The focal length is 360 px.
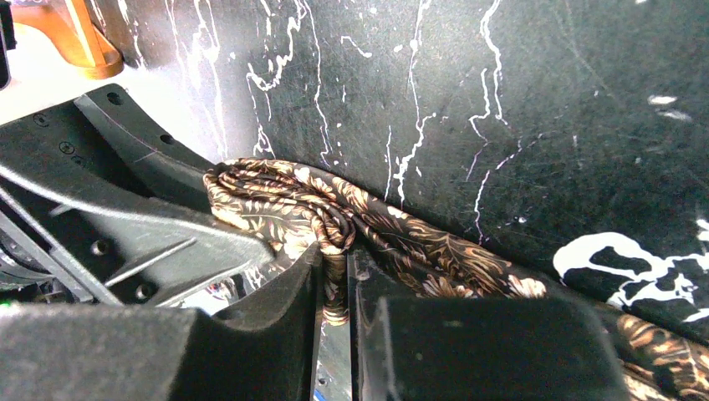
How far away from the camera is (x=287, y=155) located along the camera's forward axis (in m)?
0.170

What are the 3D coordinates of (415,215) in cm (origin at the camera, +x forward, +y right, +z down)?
(12.1, 2.0, 0.4)

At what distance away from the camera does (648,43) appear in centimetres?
6.0

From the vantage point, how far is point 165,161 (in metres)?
0.182

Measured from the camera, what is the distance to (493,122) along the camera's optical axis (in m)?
0.086

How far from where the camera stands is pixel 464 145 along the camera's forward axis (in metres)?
0.095

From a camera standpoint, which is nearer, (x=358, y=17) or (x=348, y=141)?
(x=358, y=17)

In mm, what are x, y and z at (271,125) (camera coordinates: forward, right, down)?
(168, -39, -36)

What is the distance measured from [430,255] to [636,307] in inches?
2.12

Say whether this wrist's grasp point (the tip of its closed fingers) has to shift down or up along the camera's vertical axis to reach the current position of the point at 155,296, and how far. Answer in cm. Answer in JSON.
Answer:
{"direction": "down", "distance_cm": 2.7}

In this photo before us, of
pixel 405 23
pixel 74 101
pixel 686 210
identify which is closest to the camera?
pixel 686 210

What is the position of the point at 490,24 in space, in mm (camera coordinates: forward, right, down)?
(77, 29, -39)

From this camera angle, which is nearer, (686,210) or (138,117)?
(686,210)

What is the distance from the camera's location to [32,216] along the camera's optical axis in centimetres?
15.2

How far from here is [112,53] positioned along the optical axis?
31.1 centimetres

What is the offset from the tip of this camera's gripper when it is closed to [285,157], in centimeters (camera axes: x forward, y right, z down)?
(2.2, -2.5, -4.0)

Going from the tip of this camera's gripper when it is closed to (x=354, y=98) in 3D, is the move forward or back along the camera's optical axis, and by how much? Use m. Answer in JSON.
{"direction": "back", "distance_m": 0.031}

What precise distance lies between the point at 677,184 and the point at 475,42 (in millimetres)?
48

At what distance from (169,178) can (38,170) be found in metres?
0.050

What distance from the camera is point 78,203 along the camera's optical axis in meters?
0.149

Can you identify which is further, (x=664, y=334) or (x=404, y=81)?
(x=404, y=81)

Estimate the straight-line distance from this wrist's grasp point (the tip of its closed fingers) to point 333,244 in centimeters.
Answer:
1.5

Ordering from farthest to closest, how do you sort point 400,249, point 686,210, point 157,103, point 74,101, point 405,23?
1. point 157,103
2. point 74,101
3. point 400,249
4. point 405,23
5. point 686,210

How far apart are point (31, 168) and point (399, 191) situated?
148 millimetres

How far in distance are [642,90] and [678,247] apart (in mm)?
31

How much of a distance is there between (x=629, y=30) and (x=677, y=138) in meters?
0.020

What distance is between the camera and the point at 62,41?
1.019 feet
